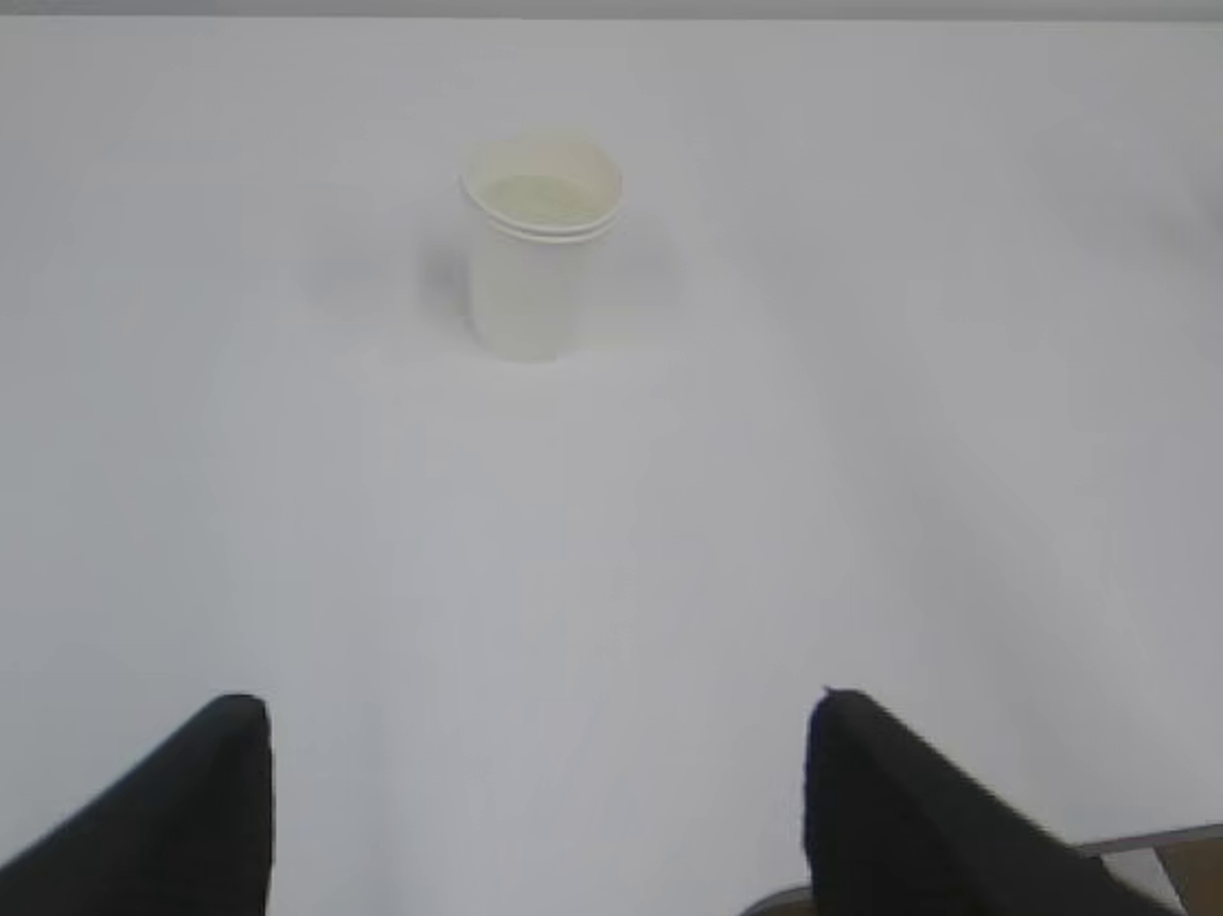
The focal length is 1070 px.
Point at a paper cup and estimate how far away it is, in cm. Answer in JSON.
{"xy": [538, 191], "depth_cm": 48.7}
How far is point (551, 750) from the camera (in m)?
0.380
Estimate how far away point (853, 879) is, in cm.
10.3
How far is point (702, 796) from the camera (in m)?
0.374
